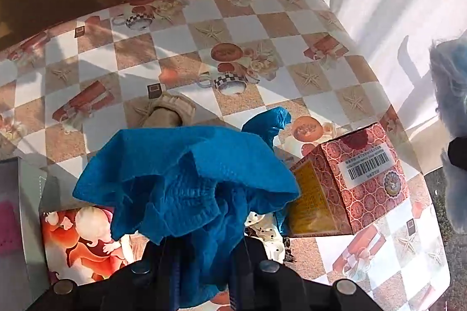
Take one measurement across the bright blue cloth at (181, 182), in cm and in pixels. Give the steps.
Real size ≈ 5.4 cm
Edge pixels: (134, 128), (236, 245)
Size in the image = √((236 - 134)² + (245 - 128)²) = 155 px
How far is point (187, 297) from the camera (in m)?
0.08
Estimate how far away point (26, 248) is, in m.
0.20
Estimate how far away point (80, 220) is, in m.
0.24
